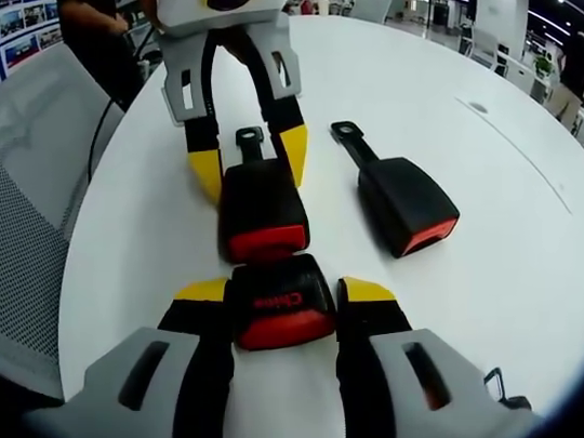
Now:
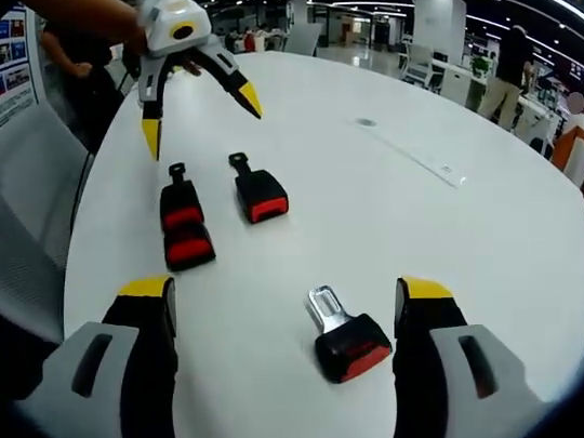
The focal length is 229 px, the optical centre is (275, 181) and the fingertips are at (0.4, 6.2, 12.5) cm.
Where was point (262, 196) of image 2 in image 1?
[424, 214]
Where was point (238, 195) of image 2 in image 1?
[362, 195]
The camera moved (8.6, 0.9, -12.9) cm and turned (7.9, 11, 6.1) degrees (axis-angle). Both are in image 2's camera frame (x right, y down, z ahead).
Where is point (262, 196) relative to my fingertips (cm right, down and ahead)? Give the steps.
Match in image 1: (424, 214)
Lens distortion: too large to triangulate
Estimated depth: about 25.9 cm
Right of the camera = (x - centre x) * depth / focal length = (262 - 275) * 25.9 / 229 = -1.5 cm
Down from the camera = (y - centre y) * depth / focal length = (196 - 181) * 25.9 / 229 = 1.7 cm
From the fingertips = (right, down, depth) - fingertips = (-1.5, 1.7, 25.9) - (0.4, 6.2, 12.5) = (-1.9, -4.5, 13.4) cm
Between the fingers? no
